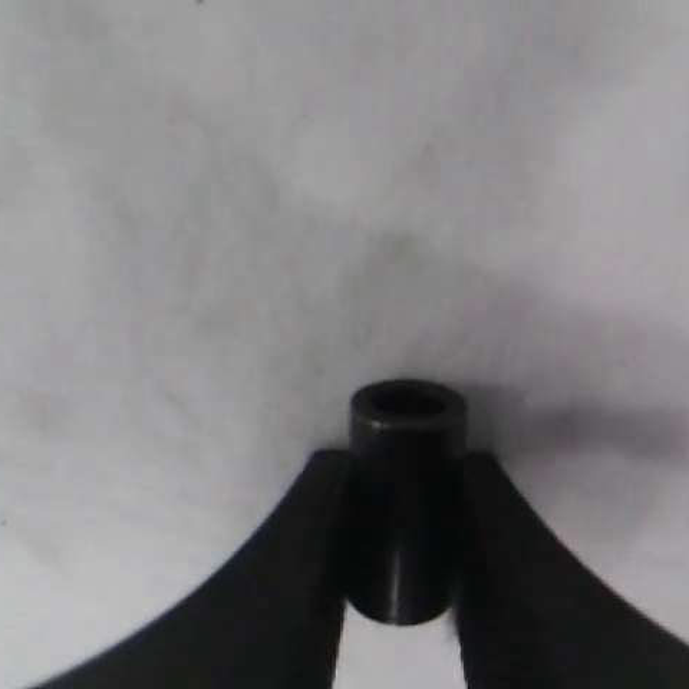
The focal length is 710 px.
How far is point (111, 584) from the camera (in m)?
0.125
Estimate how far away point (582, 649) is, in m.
0.065
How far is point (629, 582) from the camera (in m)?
0.121
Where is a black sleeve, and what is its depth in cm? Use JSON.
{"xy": [405, 553], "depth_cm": 10.5}
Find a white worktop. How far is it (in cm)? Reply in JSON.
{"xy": [150, 214], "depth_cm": 10.4}
